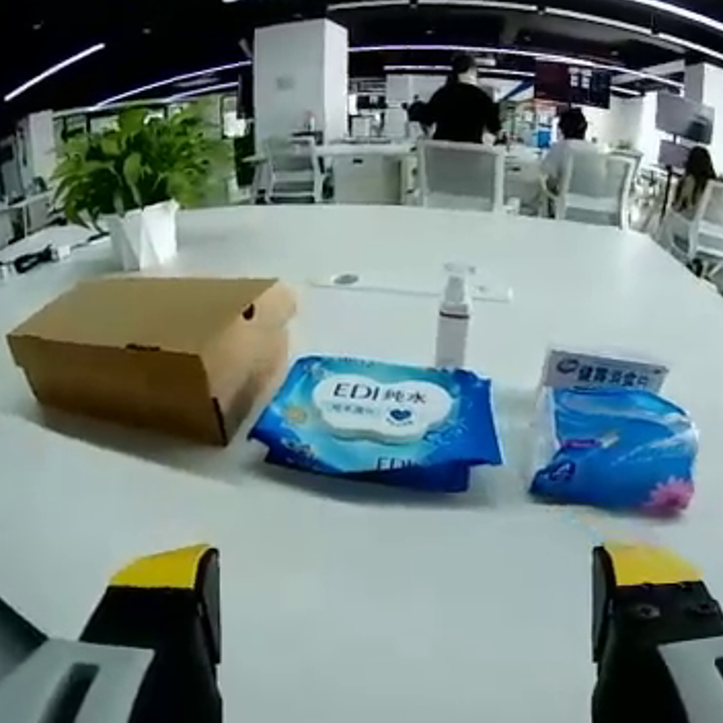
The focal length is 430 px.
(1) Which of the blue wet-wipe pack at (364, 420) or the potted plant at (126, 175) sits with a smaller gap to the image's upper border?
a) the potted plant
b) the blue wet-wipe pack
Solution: a
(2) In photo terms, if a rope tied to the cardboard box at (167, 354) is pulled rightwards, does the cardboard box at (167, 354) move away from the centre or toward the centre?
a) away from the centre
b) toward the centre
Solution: b
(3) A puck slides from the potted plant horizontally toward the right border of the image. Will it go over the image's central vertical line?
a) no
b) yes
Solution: b
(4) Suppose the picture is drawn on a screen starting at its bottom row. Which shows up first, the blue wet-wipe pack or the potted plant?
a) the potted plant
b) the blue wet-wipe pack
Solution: b
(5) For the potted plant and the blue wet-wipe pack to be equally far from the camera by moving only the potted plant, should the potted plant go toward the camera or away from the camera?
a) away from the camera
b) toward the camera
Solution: b
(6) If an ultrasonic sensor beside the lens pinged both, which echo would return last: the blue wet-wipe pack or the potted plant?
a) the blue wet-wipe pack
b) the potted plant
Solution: b
